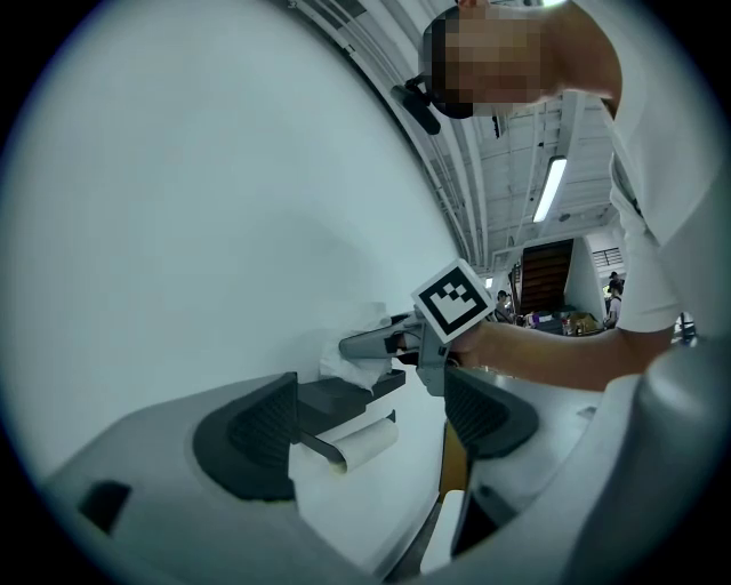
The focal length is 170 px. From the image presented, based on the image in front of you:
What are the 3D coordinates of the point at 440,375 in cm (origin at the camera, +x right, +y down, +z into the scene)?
(8.7, 10.1, 18.6)

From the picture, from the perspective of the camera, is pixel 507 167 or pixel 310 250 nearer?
pixel 310 250

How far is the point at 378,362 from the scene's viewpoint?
218mm

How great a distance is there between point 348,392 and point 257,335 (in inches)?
5.04

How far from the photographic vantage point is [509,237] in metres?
2.522

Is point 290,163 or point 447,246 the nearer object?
point 290,163

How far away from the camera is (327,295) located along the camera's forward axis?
27.9 centimetres

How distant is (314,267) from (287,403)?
0.220 m

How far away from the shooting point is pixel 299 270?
24.2cm

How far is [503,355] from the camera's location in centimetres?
15.9

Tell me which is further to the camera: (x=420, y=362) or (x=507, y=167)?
(x=507, y=167)

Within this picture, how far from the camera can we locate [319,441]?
0.164 metres

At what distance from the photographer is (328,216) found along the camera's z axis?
30.3 centimetres

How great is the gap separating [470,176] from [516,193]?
3.533 ft

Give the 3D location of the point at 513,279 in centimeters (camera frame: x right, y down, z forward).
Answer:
(378.1, -31.9, 369.4)

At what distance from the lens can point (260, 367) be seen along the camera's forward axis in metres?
0.176

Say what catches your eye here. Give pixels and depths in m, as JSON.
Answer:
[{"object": "holder", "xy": [342, 399], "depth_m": 0.165}]

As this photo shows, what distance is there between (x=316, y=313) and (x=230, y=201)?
7.62 inches
